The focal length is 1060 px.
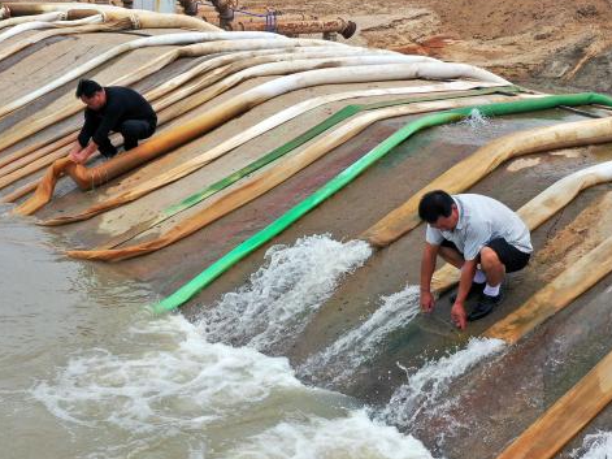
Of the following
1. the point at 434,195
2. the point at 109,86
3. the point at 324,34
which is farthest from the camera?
the point at 324,34

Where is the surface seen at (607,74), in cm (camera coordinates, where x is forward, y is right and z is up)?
(1954, 526, 271)

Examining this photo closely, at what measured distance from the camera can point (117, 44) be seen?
13.7 m

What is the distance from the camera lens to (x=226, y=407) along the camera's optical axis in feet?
21.1

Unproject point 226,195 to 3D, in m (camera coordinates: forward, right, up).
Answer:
(9.11, -0.68, 0.29)

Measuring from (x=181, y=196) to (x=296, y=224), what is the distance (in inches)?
61.8

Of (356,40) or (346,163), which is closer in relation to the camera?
(346,163)

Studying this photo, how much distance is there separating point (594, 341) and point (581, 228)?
3.64 feet

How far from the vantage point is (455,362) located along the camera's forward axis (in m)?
6.34

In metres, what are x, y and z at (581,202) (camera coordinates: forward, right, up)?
(7.22, 1.79, 0.17)

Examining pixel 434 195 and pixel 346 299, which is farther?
pixel 346 299

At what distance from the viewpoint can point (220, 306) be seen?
25.5 feet

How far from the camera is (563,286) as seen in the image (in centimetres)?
646

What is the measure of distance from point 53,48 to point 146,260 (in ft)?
22.1

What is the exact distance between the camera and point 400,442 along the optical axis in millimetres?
6034

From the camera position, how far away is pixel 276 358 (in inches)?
281

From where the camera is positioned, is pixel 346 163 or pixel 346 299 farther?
pixel 346 163

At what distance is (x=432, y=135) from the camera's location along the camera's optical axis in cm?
878

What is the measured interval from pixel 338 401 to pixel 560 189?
81.9 inches

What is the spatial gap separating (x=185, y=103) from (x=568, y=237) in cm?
542

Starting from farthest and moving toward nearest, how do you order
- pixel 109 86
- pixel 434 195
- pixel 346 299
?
pixel 109 86 > pixel 346 299 > pixel 434 195

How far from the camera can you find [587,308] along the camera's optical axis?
631 cm

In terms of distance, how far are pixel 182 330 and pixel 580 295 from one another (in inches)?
109
